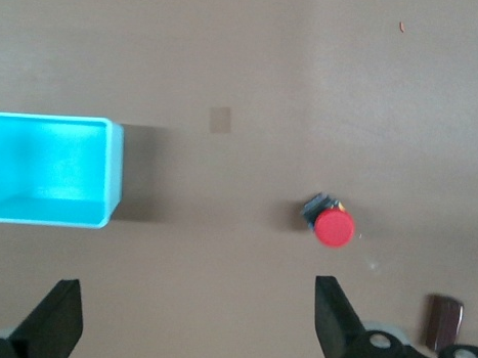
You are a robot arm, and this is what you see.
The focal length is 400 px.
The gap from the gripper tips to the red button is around 9.7 in.
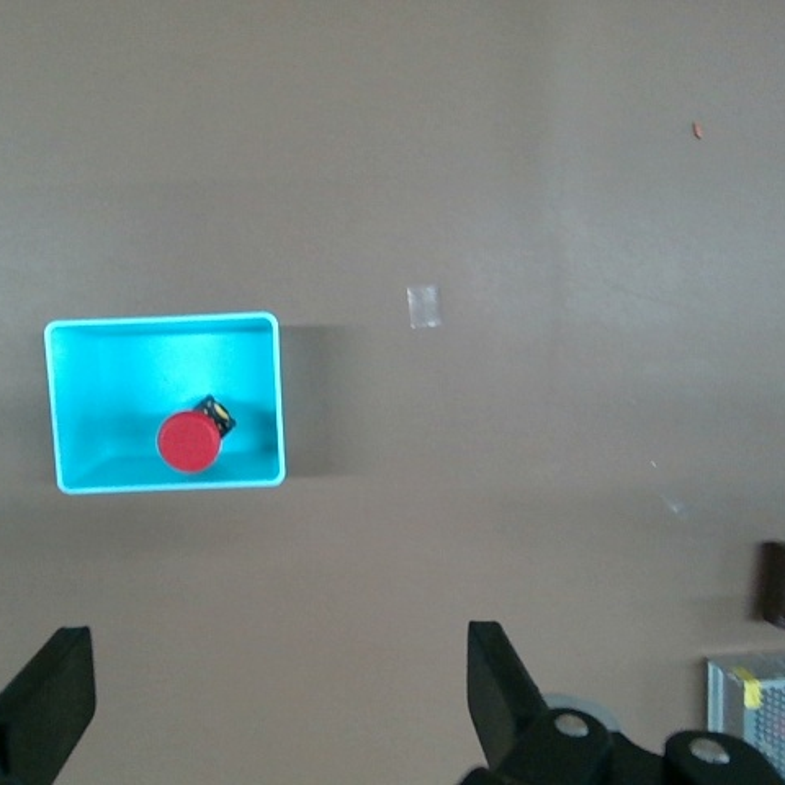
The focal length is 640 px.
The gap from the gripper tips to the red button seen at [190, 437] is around 9.3 in.
